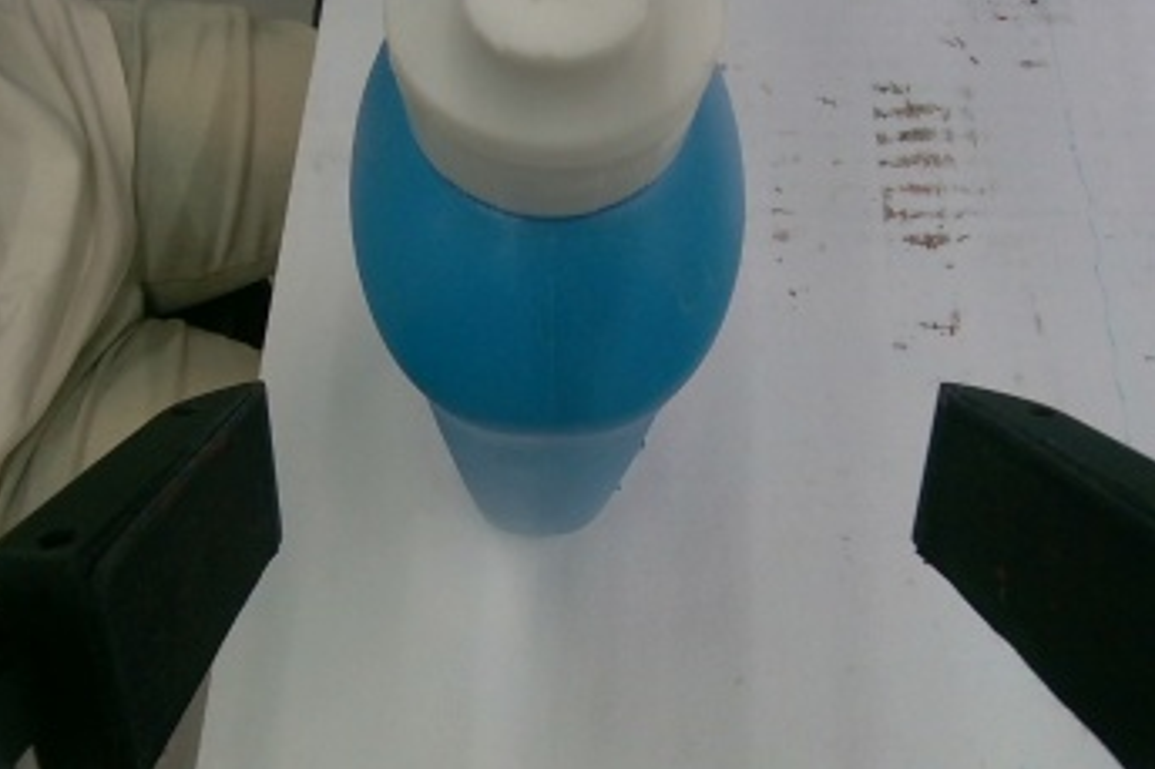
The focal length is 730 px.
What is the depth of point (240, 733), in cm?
22.0
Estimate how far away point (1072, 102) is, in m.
0.285
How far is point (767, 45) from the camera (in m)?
0.292
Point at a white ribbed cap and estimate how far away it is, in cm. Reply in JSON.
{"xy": [555, 62], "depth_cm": 5.7}
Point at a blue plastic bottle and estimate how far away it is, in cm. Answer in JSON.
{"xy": [548, 313], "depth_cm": 8.2}
